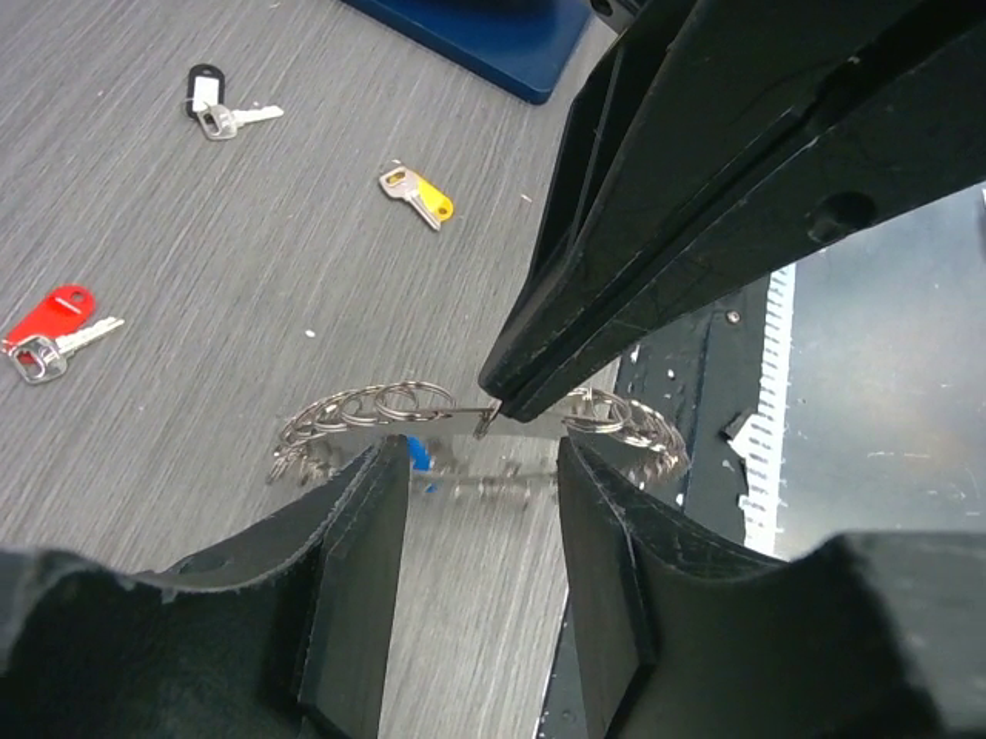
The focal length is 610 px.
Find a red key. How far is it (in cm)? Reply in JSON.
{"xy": [67, 308], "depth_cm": 31.8}
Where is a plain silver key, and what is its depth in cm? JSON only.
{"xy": [398, 183], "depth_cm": 40.6}
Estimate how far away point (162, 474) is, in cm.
30.3
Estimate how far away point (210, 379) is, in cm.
32.7
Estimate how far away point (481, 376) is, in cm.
14.3
